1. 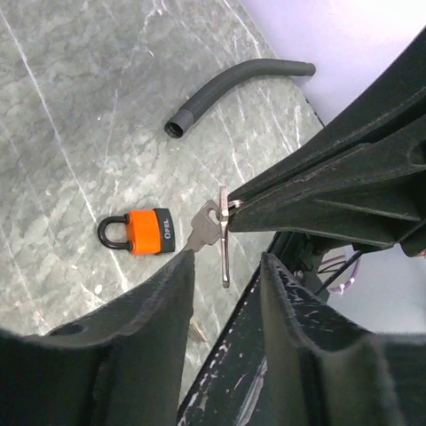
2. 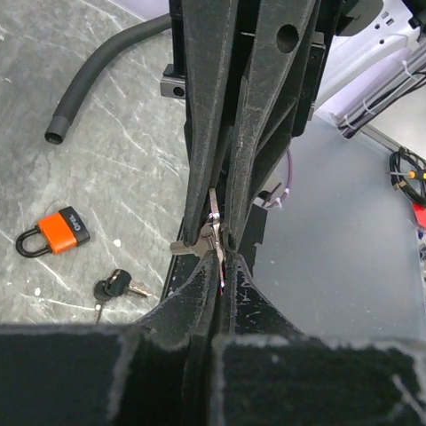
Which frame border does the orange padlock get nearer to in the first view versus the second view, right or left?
Right

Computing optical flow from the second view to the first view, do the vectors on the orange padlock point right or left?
Right

